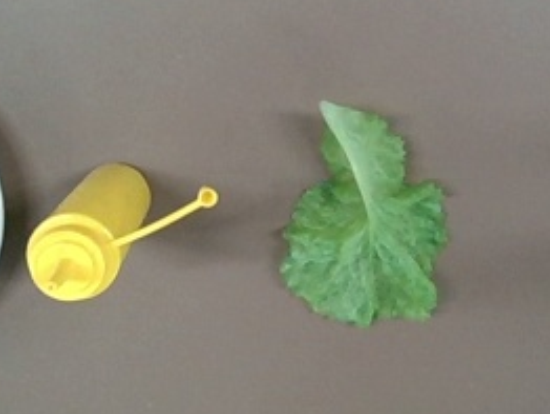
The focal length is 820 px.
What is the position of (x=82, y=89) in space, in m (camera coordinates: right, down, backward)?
(-0.126, -0.078, -0.547)

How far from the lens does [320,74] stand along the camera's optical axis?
1.777 ft

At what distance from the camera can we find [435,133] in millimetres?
550

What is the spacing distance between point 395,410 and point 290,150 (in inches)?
8.37

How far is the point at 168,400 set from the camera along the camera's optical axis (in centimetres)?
60.7

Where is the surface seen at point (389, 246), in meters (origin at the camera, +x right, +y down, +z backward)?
(0.079, 0.027, -0.552)

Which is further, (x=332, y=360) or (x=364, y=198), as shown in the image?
(x=332, y=360)

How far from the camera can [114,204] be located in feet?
1.564

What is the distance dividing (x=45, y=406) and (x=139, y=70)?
25.7 cm

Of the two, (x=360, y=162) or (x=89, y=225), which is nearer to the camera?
(x=89, y=225)

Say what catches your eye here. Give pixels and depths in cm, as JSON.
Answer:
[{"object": "lettuce leaf", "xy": [366, 240], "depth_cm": 55.0}]

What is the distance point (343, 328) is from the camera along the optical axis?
0.590 m

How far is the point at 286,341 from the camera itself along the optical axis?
0.593 m

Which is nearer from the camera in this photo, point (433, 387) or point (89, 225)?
point (89, 225)

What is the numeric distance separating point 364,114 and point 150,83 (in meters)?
0.144

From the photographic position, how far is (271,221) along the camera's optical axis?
0.570 m

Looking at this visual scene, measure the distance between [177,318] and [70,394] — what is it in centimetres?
9.9

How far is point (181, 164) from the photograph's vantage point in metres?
0.560
